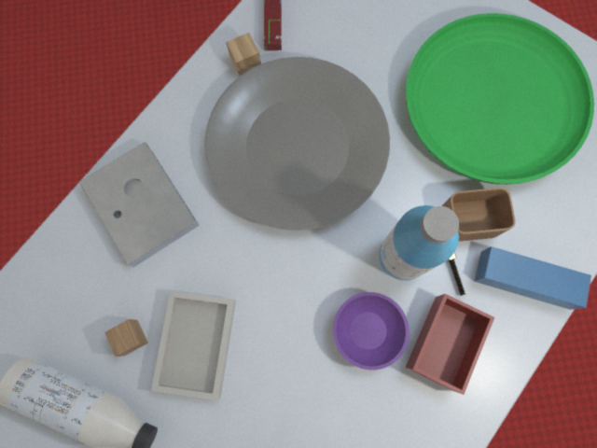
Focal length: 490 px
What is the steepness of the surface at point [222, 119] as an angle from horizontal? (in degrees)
25 deg.
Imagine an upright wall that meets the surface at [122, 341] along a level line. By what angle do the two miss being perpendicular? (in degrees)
0 deg.
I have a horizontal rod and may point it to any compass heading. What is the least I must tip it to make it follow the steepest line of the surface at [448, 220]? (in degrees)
0 deg.
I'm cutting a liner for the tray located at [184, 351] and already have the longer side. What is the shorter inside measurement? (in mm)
61 millimetres.
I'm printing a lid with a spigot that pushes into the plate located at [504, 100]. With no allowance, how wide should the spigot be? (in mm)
213 millimetres.
